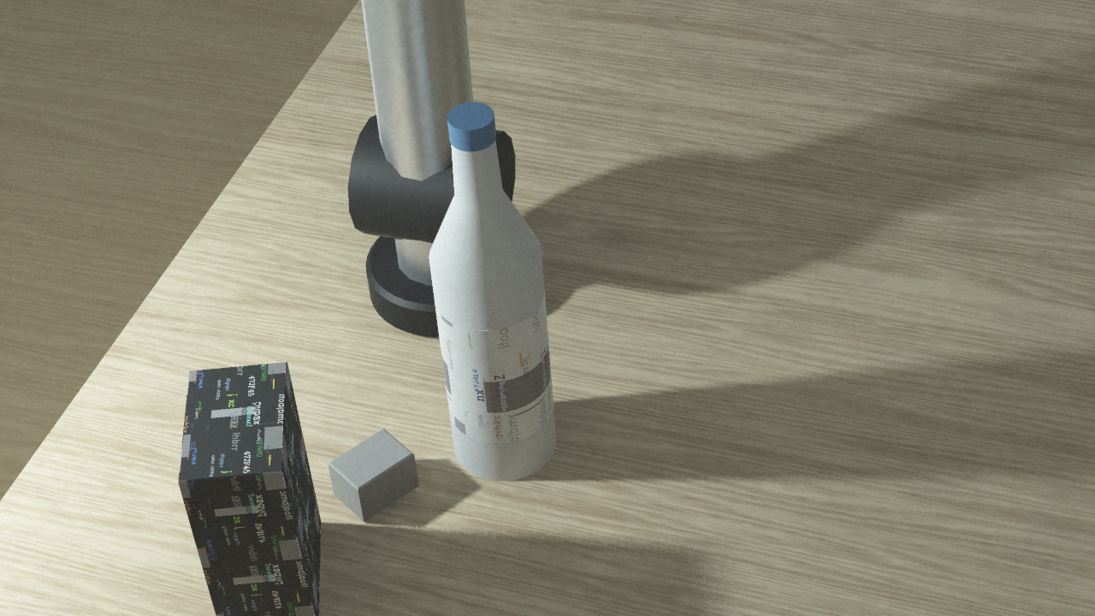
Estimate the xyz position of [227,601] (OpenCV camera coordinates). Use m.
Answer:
(-0.212, 0.194, 1.230)

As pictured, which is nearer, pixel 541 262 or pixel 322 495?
pixel 541 262

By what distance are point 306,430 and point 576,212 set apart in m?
0.319

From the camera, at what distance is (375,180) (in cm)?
140.0

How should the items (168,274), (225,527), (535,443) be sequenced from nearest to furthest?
(225,527) → (535,443) → (168,274)

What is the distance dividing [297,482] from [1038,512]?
51.5 cm

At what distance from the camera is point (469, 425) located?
4.332ft

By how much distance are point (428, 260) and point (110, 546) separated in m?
0.323

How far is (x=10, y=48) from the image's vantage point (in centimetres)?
299.2

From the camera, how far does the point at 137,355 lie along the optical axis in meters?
1.472

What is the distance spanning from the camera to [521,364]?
1278 millimetres

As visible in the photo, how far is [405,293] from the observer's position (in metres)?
1.455

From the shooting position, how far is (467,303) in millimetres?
1235

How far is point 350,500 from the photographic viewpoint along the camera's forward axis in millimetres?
1327

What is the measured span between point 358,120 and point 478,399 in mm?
472

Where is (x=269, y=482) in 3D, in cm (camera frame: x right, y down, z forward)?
(-17.3, 10.8, 115.5)

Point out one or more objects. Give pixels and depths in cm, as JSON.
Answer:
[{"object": "box", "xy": [251, 492], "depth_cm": 116.0}]

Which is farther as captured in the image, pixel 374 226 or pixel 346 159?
pixel 346 159
